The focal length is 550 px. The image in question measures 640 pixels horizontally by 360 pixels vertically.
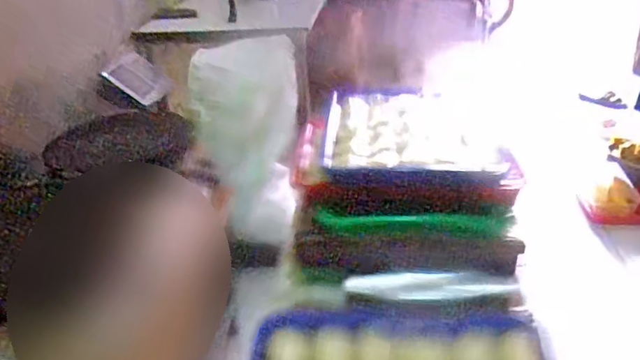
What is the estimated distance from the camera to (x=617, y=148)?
6.692 feet

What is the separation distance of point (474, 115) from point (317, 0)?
98.9 cm

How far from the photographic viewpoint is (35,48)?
1288 mm

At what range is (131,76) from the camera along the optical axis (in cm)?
153.8

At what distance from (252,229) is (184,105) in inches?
17.44

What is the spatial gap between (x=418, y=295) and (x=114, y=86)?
98.6 centimetres

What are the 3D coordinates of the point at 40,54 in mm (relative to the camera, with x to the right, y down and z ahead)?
(-660, -298, 1304)

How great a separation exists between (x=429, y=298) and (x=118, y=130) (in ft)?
2.853

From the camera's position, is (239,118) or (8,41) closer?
(8,41)

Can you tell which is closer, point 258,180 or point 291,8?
point 258,180

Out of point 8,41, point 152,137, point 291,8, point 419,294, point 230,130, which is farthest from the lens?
point 291,8

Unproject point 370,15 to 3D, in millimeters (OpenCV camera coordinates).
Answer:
(259, -845, 2820)

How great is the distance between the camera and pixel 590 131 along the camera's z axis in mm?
2452

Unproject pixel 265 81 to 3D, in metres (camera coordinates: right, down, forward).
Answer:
(-0.176, -0.315, 1.770)

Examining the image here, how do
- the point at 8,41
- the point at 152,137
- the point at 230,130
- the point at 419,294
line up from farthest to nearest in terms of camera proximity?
the point at 230,130 → the point at 152,137 → the point at 8,41 → the point at 419,294

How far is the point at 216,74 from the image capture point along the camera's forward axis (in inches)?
67.55

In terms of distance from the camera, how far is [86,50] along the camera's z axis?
4.701 feet

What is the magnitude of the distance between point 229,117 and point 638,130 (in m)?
1.693

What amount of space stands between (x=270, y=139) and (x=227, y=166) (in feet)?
0.541

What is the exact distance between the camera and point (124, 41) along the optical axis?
159.1cm

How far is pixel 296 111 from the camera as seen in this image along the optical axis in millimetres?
1789

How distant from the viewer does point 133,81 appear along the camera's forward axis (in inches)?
60.80
